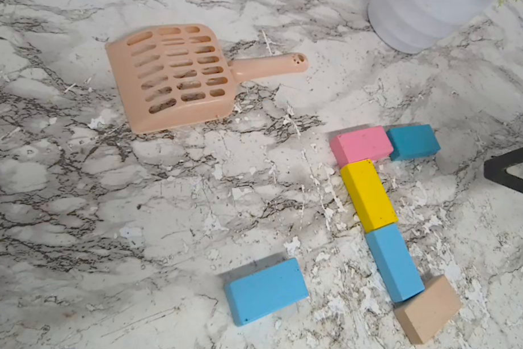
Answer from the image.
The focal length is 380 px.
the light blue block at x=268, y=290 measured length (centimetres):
6
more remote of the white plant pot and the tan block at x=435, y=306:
white plant pot
